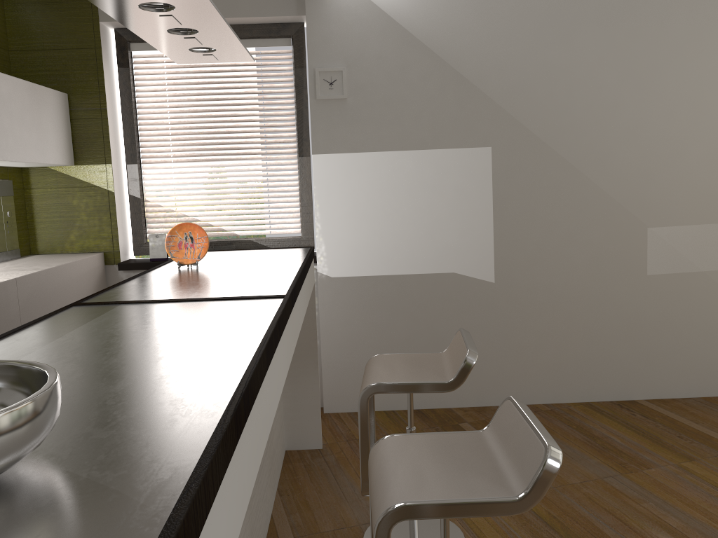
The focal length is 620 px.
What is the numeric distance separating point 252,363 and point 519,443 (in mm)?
761

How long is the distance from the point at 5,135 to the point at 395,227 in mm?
2155

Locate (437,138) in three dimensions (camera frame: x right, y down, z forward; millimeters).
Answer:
(480, -795, 3781)

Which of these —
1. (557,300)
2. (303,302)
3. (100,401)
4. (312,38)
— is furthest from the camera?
(557,300)

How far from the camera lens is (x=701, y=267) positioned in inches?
155

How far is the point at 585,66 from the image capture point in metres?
3.74

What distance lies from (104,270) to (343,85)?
1887 mm

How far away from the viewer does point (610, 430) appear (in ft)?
11.7

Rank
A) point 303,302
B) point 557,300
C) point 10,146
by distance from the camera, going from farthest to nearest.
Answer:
point 557,300 → point 10,146 → point 303,302

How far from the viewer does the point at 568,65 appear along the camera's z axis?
3.74 metres

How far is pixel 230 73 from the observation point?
14.9 meters

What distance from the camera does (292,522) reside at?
2725 millimetres

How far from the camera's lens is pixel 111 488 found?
0.71 metres

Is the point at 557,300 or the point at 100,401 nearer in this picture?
the point at 100,401

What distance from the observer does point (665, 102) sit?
149 inches

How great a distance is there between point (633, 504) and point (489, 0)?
111 inches

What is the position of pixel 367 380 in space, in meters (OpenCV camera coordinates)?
(0.03, 0.42, 2.35)

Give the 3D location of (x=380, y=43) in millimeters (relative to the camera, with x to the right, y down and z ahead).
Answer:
(127, -1340, 3697)

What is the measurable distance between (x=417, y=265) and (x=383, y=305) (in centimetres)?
33

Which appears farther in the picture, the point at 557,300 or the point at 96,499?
the point at 557,300

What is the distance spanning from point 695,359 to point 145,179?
375cm

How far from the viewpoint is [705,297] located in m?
3.96
